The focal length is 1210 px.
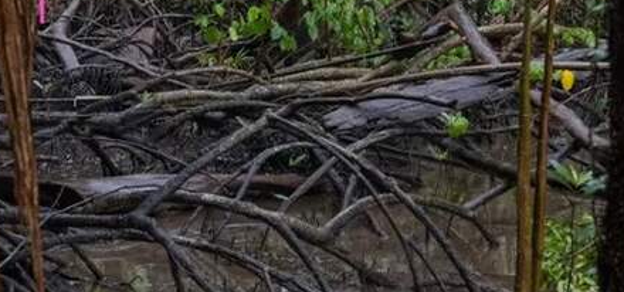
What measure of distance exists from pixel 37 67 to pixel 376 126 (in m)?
2.73

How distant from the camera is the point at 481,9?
369 inches

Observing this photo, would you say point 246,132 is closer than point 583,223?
No

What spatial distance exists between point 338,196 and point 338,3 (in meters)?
1.22

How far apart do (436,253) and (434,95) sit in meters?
0.76

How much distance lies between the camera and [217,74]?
709 centimetres

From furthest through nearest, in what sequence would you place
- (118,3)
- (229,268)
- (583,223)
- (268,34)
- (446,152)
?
(118,3) → (268,34) → (446,152) → (229,268) → (583,223)

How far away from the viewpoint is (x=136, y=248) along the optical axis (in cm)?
549

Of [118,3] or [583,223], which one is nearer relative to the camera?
[583,223]

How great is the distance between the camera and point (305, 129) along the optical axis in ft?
18.2

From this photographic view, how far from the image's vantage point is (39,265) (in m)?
1.76

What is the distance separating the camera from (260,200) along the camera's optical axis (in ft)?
19.9

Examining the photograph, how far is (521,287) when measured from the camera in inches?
145

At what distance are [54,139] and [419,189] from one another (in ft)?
6.61

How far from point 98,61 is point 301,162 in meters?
2.06

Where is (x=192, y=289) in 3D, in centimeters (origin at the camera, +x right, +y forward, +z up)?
(-48, 482, -57)

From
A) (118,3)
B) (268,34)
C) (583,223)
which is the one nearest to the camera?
(583,223)

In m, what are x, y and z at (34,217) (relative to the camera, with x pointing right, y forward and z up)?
(-0.40, 1.75, -0.10)

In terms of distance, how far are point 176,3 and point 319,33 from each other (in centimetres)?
226

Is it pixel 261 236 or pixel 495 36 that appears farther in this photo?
pixel 495 36

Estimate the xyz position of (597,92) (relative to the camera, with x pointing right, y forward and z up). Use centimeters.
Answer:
(146, 623, 27)

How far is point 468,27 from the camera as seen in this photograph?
6.00 m

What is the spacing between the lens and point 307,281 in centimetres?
473
